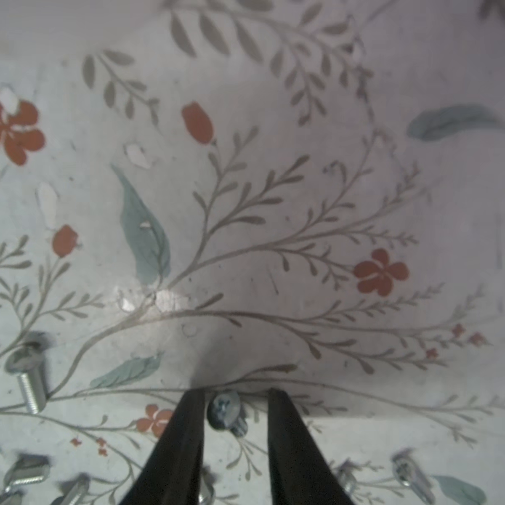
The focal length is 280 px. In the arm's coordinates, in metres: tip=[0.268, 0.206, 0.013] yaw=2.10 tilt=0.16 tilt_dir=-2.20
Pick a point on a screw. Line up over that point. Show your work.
Screw: pixel (23, 365)
Going straight down, the gripper lands at: (236, 408)
Offset right in the picture ≈ -0.066 m
Offset up in the picture ≈ 0.018 m
Picture right, in the arm's axes = (cos(yaw), sin(yaw)) = (cos(2.10), sin(2.10)) = (-0.505, 0.863)
Picture up, in the arm's axes = (-sin(yaw), cos(yaw)) = (-0.863, -0.505)
Move = offset right × picture right + offset up × picture up = -0.066 × (-0.505, 0.863) + 0.018 × (-0.863, -0.505) = (0.018, -0.066) m
Target = tip + move = (0.268, 0.206) + (0.018, -0.066) = (0.286, 0.140) m
Length of the move = √(0.018² + (-0.066)²) = 0.068 m
Lined up before moving (within 0.02 m)? 0.068 ≥ 0.02, so no
